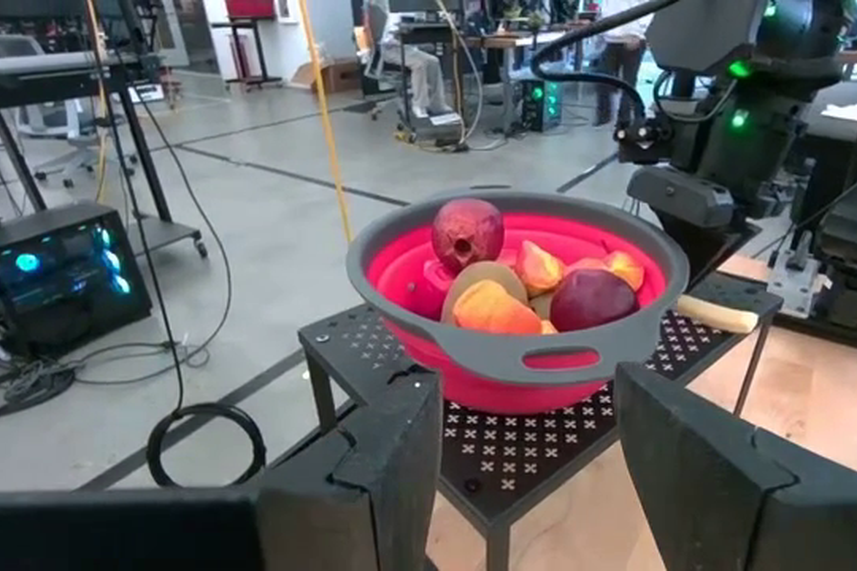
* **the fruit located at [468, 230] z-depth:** 30 cm
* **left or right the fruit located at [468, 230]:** Left
